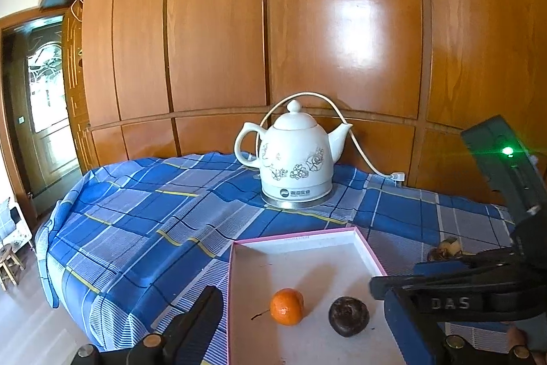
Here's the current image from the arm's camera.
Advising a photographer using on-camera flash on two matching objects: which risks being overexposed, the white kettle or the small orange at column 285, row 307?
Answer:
the small orange
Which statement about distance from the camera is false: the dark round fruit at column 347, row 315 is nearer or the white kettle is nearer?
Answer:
the white kettle is nearer
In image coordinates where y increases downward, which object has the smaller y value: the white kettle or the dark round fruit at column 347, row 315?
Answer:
the white kettle
